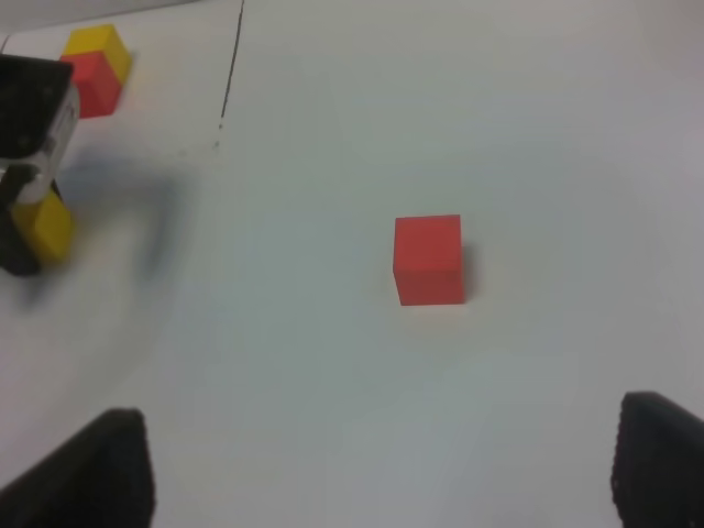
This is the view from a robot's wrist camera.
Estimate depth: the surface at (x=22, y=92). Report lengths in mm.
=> 390
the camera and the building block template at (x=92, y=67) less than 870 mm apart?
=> Yes.
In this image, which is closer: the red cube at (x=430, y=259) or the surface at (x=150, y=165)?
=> red cube at (x=430, y=259)
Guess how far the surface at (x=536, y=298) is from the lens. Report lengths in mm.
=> 415
